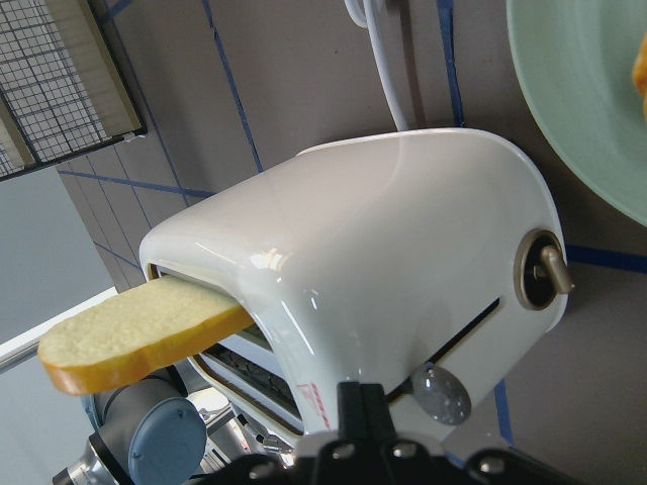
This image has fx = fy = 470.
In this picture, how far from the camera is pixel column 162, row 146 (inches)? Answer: 25.6 inches
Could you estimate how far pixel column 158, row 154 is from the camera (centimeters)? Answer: 67.7 centimeters
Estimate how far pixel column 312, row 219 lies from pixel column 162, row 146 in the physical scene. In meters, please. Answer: 0.517 meters
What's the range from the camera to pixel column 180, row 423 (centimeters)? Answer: 65.5 centimeters
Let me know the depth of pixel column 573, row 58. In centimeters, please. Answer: 20.3 centimeters
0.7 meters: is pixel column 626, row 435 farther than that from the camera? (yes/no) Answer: No
